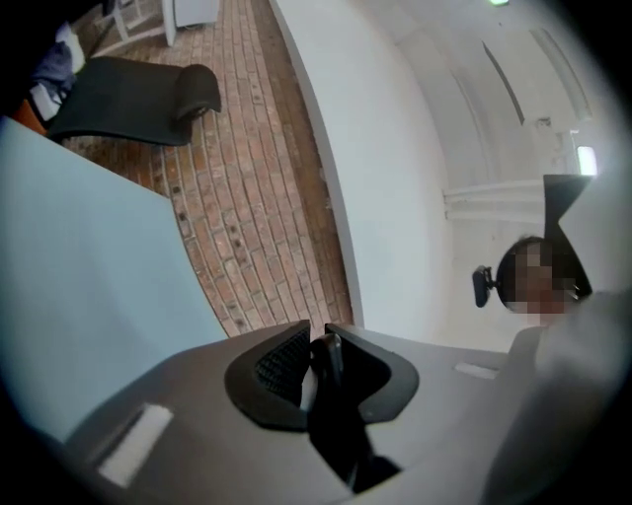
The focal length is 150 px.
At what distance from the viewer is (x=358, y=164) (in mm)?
642

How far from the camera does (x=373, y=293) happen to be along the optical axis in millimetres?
780

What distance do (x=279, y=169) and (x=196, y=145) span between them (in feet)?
1.227

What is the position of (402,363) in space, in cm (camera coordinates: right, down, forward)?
(3.7, 4.8, 5.0)

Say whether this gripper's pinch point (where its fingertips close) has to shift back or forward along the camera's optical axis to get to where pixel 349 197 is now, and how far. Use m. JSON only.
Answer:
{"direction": "forward", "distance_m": 0.525}

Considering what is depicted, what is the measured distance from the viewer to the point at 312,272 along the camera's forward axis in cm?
75.3

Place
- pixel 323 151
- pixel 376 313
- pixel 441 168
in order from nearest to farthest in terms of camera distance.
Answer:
pixel 323 151 < pixel 376 313 < pixel 441 168

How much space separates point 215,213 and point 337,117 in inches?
27.04

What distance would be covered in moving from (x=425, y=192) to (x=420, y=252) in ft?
1.571

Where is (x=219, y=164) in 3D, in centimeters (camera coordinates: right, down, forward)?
(-38.9, -35.2, 49.0)

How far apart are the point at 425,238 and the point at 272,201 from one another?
3.673 feet

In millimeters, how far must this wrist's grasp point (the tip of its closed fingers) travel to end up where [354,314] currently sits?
841

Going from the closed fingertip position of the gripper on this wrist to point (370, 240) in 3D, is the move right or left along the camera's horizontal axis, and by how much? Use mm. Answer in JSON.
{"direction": "right", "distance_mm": 264}

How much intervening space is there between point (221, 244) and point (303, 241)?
14.19 inches

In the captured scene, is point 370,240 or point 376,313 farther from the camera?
point 376,313

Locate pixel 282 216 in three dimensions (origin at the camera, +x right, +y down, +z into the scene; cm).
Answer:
(-14.9, -15.6, 64.8)

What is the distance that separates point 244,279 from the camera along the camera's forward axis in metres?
0.599

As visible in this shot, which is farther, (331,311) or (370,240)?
(331,311)

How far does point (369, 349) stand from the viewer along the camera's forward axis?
0.065 meters

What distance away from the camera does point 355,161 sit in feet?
2.064

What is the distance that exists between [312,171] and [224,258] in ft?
1.870

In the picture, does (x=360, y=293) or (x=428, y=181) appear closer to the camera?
(x=360, y=293)

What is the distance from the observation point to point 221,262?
548 millimetres

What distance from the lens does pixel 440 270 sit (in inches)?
50.36

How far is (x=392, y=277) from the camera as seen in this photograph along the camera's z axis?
2.772 feet

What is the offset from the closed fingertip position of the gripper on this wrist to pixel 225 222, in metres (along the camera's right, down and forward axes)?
(-0.370, -0.170, 0.429)

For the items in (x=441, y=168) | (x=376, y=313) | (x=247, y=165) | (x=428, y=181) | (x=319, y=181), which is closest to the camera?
(x=247, y=165)
